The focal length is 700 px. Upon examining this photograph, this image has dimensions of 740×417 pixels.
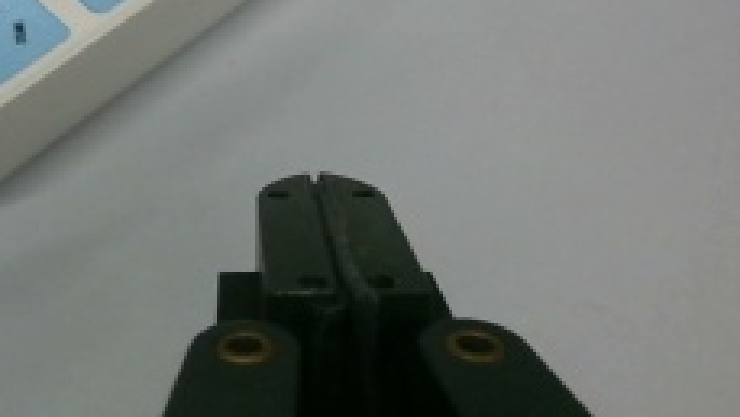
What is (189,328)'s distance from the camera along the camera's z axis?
17.4cm

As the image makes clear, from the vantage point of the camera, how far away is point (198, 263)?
182mm

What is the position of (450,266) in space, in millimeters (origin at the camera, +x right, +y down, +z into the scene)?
(20, 15, 193)

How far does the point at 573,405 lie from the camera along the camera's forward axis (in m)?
0.067

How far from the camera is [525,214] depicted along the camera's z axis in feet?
0.669

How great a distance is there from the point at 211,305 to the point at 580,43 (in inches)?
5.74

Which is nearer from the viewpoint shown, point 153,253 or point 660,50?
point 153,253

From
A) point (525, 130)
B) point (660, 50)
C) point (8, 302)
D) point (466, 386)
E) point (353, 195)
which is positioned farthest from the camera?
point (660, 50)

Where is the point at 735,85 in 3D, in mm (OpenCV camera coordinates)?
(113, -39, 238)

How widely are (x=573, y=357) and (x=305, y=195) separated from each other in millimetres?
104

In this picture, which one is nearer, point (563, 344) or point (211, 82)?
point (563, 344)

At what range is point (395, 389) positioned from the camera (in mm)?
81

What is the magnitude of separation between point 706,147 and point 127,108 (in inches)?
6.79

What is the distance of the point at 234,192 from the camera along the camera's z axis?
19.4 centimetres

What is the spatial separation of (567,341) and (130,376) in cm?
11.0

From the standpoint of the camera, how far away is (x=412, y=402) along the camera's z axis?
78 millimetres

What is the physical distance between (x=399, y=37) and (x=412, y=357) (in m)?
0.168

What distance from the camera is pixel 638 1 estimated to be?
251 millimetres

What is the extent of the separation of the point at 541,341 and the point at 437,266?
31 mm

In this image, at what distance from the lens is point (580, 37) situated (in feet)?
0.784

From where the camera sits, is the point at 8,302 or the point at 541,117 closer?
the point at 8,302

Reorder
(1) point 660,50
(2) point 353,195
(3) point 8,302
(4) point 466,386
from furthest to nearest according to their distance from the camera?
(1) point 660,50
(3) point 8,302
(2) point 353,195
(4) point 466,386

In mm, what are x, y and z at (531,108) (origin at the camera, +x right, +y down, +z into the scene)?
(48, -31, 222)
